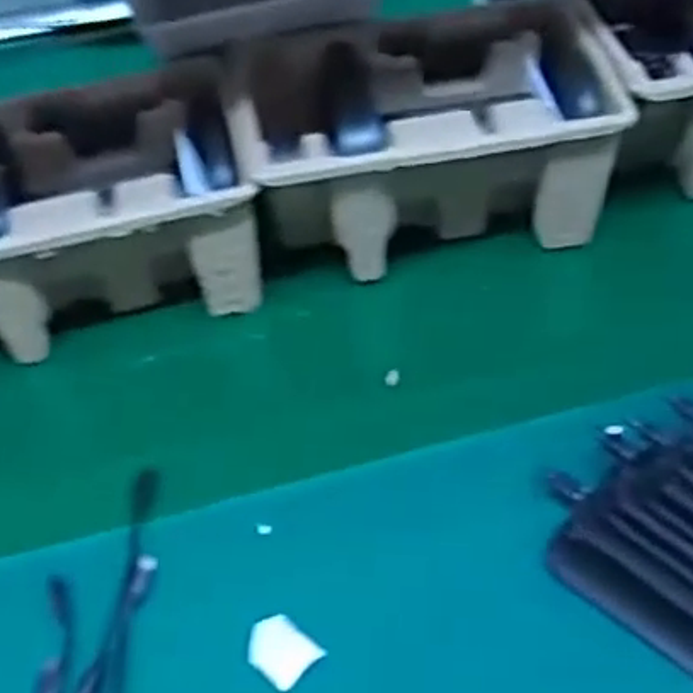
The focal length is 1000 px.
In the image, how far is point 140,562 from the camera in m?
0.522

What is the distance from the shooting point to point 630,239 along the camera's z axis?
67.4 cm

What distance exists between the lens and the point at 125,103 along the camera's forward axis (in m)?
0.644

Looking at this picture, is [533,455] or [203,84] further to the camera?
[203,84]

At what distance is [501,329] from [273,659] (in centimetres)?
26.5

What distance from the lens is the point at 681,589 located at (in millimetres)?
464

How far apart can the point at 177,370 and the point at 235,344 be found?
4.0cm

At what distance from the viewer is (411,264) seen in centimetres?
65.0

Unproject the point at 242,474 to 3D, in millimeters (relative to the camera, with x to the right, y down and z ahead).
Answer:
(-65, 80, 635)

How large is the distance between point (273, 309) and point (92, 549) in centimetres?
19.8

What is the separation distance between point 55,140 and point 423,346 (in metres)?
0.263

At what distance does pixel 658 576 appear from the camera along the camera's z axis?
1.543 feet

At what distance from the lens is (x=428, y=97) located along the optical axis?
2.096 ft

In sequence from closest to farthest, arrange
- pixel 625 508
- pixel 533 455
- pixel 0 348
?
pixel 625 508 → pixel 533 455 → pixel 0 348

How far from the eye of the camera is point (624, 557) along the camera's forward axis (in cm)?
48.0

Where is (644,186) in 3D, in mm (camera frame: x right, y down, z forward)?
(200, -108, 673)

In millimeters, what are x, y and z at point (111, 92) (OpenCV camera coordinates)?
(-153, -165, 644)

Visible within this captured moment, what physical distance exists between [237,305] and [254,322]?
1.5cm

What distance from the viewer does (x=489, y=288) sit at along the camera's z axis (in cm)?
64.4

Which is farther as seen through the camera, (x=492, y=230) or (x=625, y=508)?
(x=492, y=230)

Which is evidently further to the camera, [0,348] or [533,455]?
[0,348]

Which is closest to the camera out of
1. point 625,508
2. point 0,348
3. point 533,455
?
point 625,508

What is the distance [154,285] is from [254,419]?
110 mm
